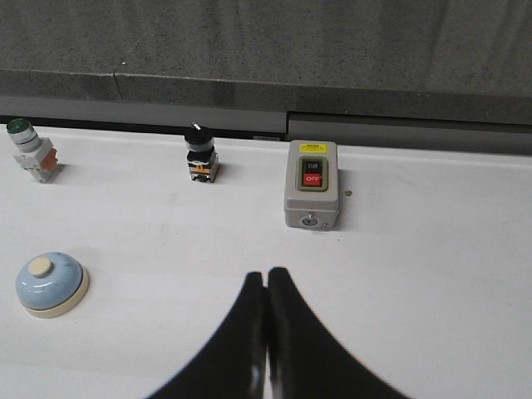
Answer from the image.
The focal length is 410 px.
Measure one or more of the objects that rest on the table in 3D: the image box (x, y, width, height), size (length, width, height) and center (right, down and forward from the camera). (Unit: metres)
1. gray switch box: [284, 140, 55, 90], [0.095, 0.056, 0.054], [0.052, -0.015, 0.476] m

